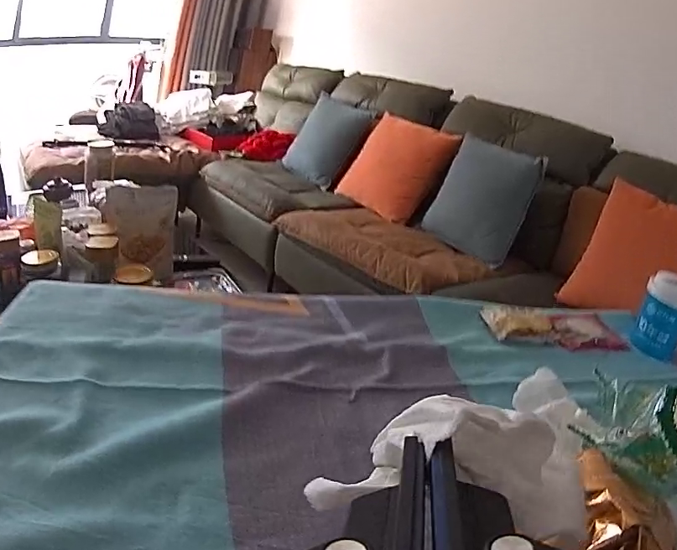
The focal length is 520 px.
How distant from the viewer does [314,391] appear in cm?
30.7

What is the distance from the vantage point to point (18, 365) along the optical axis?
0.904ft

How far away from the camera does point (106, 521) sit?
19.2 cm

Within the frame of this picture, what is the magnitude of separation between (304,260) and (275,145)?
1.017 meters

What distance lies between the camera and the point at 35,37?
375.7 centimetres

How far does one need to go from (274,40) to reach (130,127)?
1371mm

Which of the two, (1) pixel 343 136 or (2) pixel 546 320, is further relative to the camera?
(1) pixel 343 136

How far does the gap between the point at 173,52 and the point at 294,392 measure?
3.605 metres

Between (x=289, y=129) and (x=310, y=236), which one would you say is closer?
(x=310, y=236)

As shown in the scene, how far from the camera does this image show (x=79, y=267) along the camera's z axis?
3.113 ft

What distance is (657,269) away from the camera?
1168 millimetres

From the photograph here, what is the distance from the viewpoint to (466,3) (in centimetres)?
210.4

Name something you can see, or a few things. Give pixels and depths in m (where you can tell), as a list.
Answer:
- tablecloth [81,430]: 0.240 m
- crumpled white tissue [486,446]
- gold wrappers [628,521]: 0.158 m

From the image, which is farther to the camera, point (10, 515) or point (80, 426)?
point (80, 426)

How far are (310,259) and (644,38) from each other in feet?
4.680

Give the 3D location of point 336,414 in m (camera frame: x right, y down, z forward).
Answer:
(-0.002, 0.080, 0.290)

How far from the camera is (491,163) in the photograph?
1601 millimetres

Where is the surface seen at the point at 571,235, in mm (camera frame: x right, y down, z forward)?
(732, -136, 1514)
